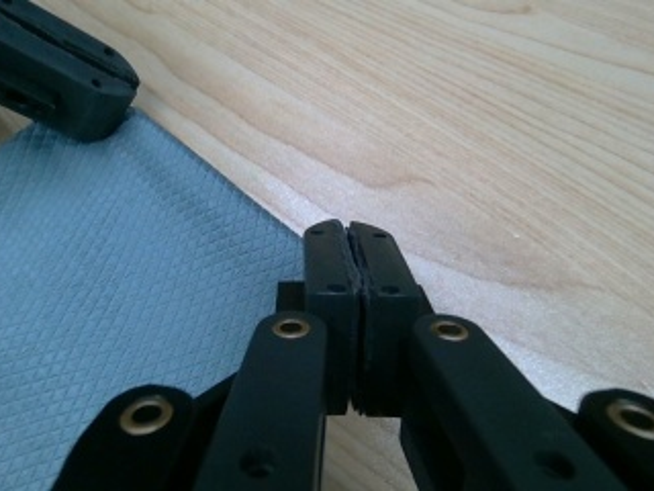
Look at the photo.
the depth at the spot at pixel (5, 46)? roughly 110 mm
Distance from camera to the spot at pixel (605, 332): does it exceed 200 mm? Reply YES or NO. NO
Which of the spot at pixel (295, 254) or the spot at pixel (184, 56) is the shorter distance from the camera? the spot at pixel (295, 254)
